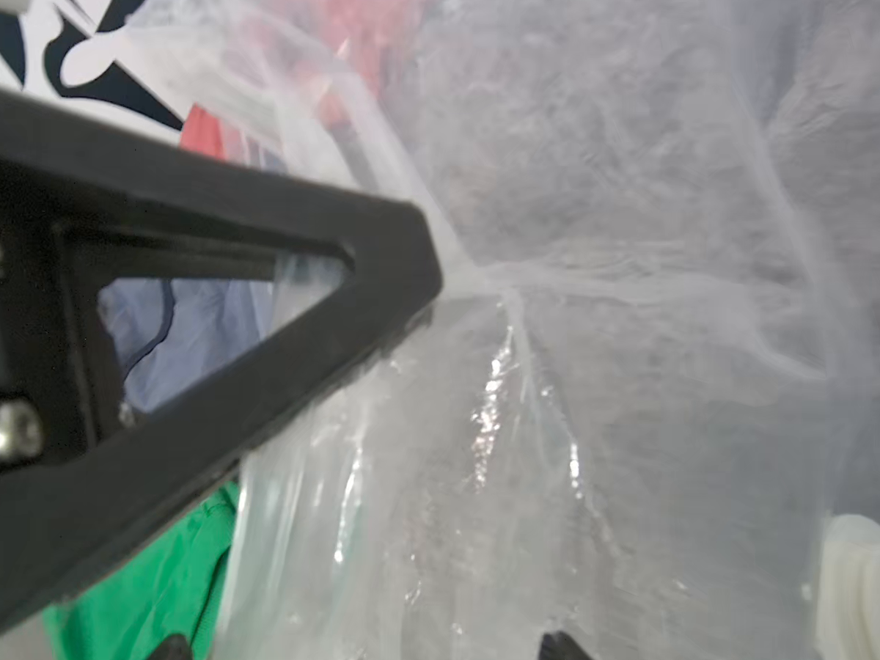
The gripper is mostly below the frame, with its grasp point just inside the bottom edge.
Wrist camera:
How far is the green cloth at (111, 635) in front of your fingers, counting only the direction they point in centimeters?
17.2 cm
What's the sideways correction so the jaws line up with the green cloth in centimeters?
left: 19.3 cm
